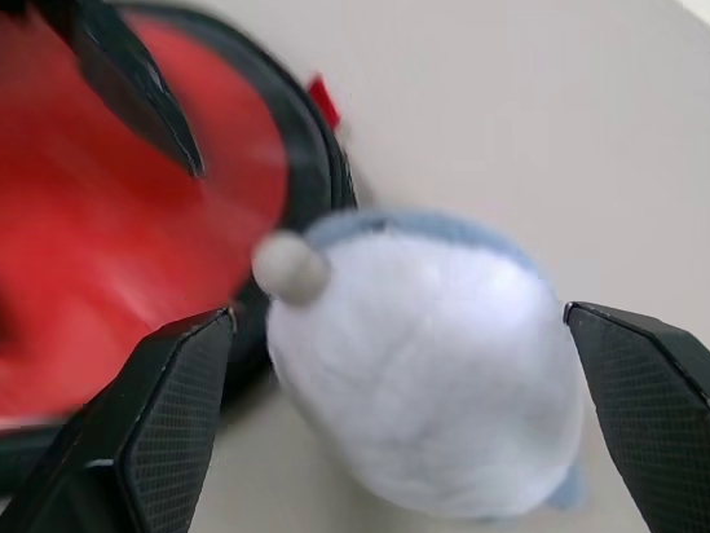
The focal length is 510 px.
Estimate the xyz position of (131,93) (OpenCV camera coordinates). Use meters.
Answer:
(-0.063, -0.048, 0.141)

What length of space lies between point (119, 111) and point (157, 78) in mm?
18

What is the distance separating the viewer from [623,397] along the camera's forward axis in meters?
0.083

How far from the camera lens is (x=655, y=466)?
7.5 cm

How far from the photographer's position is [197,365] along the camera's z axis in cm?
8.0

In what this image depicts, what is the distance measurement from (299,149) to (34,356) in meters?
0.108

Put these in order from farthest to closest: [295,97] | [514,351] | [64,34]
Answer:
[295,97] > [64,34] > [514,351]

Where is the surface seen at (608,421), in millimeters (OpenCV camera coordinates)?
(45, 27, 89)

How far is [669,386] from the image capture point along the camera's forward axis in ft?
0.230

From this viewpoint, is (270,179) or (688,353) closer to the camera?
(688,353)

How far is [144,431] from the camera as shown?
6.0 cm

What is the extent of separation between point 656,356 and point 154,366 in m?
0.072

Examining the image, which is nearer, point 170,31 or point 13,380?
point 13,380

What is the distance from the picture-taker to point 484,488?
0.107 meters

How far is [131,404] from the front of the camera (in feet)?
0.208

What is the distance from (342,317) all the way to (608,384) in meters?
0.049

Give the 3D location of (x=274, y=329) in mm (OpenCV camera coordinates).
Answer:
(-16, 13, 103)

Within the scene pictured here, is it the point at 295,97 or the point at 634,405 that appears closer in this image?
the point at 634,405

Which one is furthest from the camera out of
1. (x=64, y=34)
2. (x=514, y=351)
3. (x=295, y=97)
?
(x=295, y=97)

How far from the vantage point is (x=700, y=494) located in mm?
65

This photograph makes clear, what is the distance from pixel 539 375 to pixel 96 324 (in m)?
0.115

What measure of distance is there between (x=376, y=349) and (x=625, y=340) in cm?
4.3

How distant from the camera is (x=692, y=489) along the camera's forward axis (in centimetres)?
6.7
